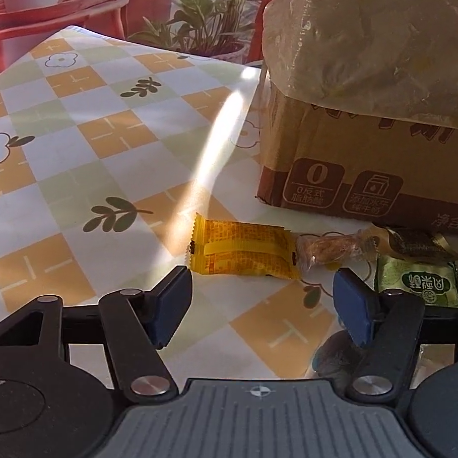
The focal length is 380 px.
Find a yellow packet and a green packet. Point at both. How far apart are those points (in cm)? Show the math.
Yellow packet: pixel (221, 246), depth ≈ 23.0 cm
Green packet: pixel (437, 282), depth ≈ 23.1 cm
Difference in the image plane ≈ 14.6 cm
Depth difference = 23.1 - 23.0 = 0.1 cm
Distance = sqrt(difference in the image plane^2 + depth difference^2) = sqrt(14.6^2 + 0.1^2) = 14.6 cm
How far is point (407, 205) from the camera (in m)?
0.264
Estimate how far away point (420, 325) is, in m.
0.082
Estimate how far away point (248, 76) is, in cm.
42.0
